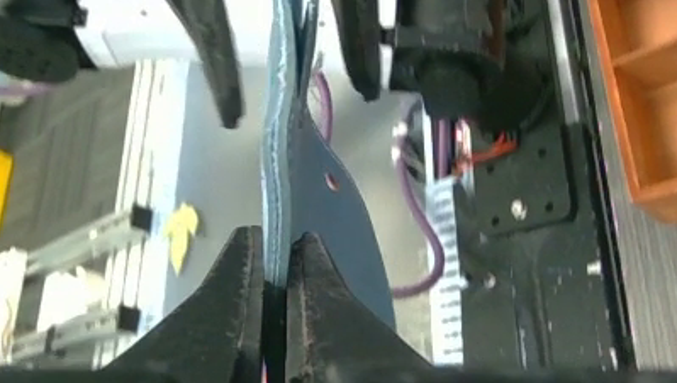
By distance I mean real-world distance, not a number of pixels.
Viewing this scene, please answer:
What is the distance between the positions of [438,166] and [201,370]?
49.9 cm

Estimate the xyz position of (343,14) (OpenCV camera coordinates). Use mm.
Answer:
(1, -39, 161)

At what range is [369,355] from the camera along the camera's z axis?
0.084 meters

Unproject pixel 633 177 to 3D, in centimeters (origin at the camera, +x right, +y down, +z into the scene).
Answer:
(16.2, -0.9, 41.6)

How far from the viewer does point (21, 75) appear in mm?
448

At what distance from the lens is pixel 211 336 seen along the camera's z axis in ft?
0.287

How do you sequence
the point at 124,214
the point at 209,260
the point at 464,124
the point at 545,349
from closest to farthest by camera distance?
the point at 545,349 → the point at 464,124 → the point at 209,260 → the point at 124,214

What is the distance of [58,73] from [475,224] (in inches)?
11.90

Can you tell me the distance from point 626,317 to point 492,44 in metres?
0.182

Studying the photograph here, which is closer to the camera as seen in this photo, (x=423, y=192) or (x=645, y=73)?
(x=645, y=73)

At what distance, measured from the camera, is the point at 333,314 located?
95 millimetres

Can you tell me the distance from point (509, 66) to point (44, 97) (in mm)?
3325

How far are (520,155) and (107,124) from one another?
256.7 centimetres

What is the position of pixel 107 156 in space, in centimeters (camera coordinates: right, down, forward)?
(-88.3, -13.5, 275.1)

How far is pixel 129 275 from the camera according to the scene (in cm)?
82.2

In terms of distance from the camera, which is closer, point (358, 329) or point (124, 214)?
point (358, 329)

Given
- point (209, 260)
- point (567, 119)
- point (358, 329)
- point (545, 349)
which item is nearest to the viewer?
point (358, 329)

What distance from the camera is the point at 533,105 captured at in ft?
1.670

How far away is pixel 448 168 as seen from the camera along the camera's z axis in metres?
0.560

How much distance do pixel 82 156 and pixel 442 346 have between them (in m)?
2.634

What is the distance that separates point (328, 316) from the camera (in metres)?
0.095

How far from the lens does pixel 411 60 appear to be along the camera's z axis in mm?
434

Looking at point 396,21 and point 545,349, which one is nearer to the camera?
point 396,21
